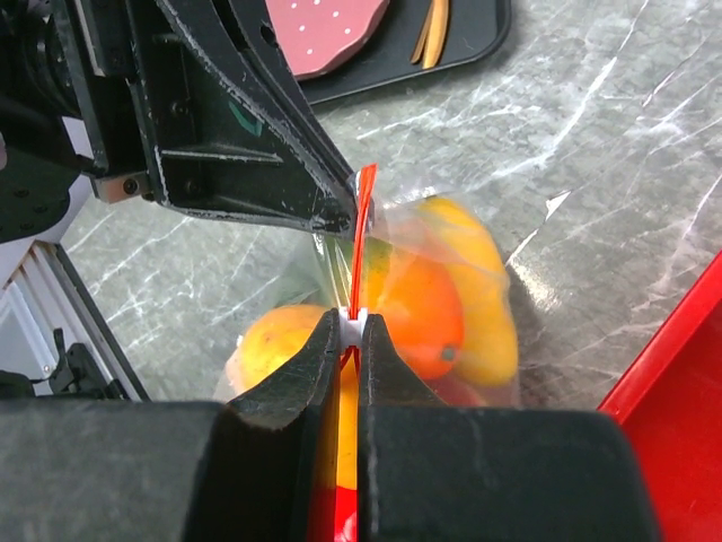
i need the depth for the spot at (x=677, y=208)
Roughly is fine.
Answer: 31 centimetres
i need the depth for the spot at (x=437, y=95)
Roughly is fine.
Answer: 41 centimetres
i need the depth for the spot at (x=185, y=88)
Roughly is fine.
Answer: 16 centimetres
i need the depth for the spot at (x=274, y=98)
Roughly is fine.
Answer: 15 centimetres
i need the depth for the spot at (x=371, y=321)
Roughly is fine.
Answer: 13 centimetres
i need the depth for the spot at (x=208, y=288)
Roughly is fine.
Answer: 49 centimetres
Where along the depth axis is the spot at (x=578, y=341), counting from the camera? Roughly is fine.
Answer: 32 centimetres
Calculate the distance from the spot at (x=185, y=88) to the spot at (x=578, y=341). Roughly is fine.
Answer: 30 centimetres
